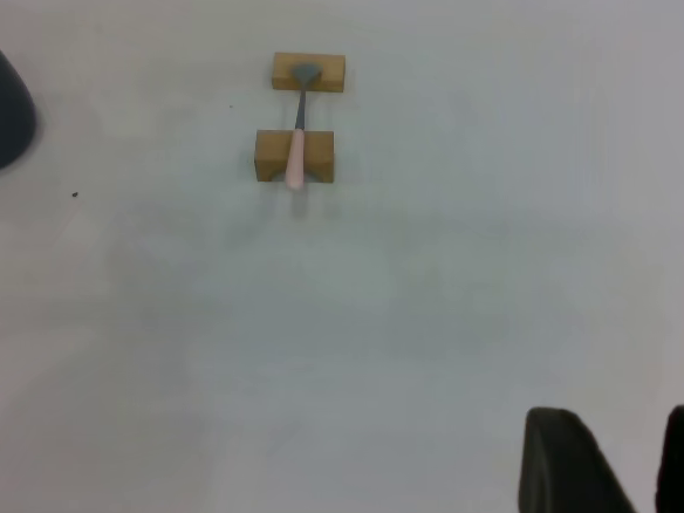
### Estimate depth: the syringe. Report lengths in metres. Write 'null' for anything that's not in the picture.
null

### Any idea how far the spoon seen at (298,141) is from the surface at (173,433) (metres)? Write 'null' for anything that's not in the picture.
Around 0.243 metres

